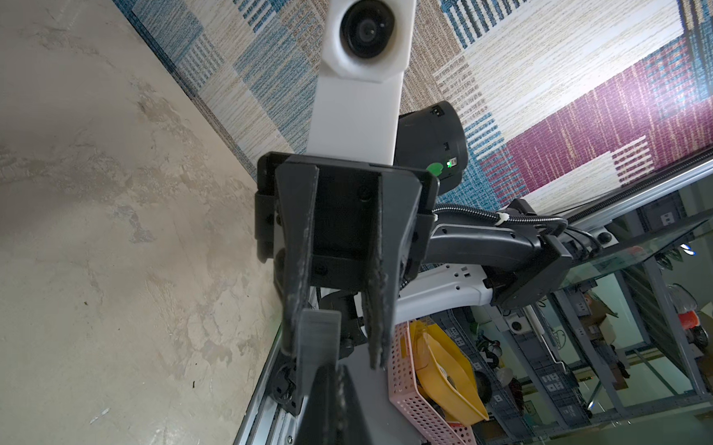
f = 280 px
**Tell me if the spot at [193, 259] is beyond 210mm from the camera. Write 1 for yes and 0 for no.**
1

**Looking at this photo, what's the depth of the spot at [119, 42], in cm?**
47.0cm.

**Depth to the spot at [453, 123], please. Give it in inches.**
8.4in.

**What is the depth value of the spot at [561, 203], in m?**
0.690m.

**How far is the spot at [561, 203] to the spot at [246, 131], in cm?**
76.4cm.

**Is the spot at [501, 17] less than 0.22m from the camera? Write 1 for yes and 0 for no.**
0

